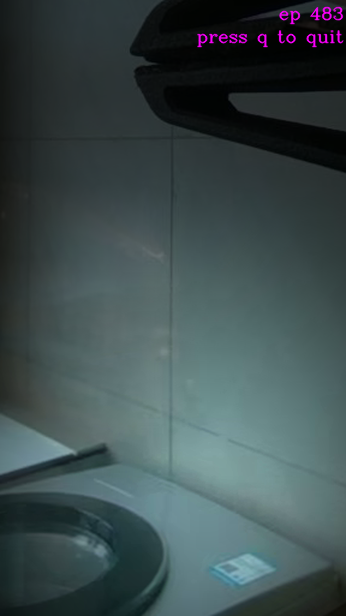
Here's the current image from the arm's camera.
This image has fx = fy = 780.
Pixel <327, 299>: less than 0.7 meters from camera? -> nope
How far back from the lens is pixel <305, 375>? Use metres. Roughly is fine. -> roughly 1.4 meters
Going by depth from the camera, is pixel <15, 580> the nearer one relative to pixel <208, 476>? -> yep
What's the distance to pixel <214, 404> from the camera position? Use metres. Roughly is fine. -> roughly 1.6 meters
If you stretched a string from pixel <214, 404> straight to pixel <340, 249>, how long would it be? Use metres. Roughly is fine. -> roughly 0.4 meters
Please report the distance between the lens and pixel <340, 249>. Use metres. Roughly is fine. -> roughly 1.3 meters
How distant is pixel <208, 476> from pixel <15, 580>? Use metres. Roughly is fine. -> roughly 0.5 meters
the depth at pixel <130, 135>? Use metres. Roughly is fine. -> roughly 1.6 meters
